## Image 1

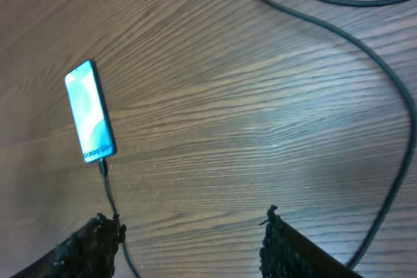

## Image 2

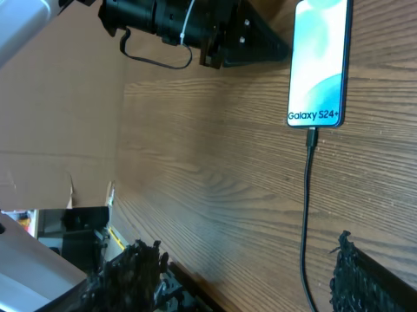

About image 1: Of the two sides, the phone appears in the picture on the left.
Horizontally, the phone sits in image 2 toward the right.
